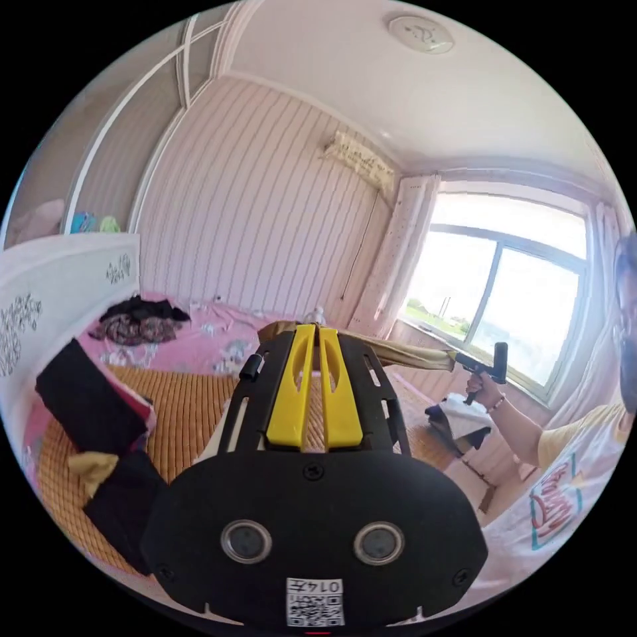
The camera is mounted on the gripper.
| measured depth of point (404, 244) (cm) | 203 |
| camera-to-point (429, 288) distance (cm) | 207 |
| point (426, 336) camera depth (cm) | 190 |
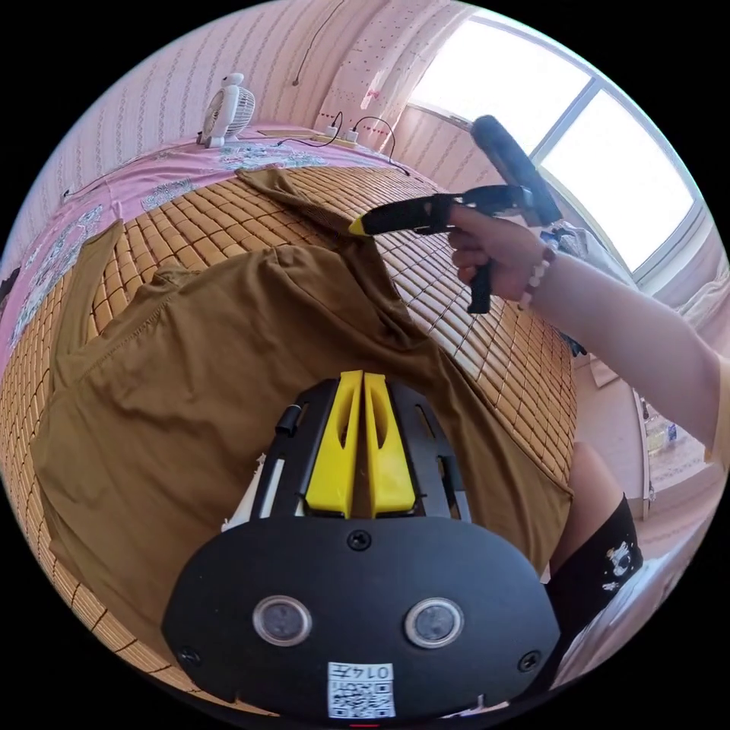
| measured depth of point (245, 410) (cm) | 15 |
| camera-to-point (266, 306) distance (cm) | 18 |
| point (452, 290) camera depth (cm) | 30 |
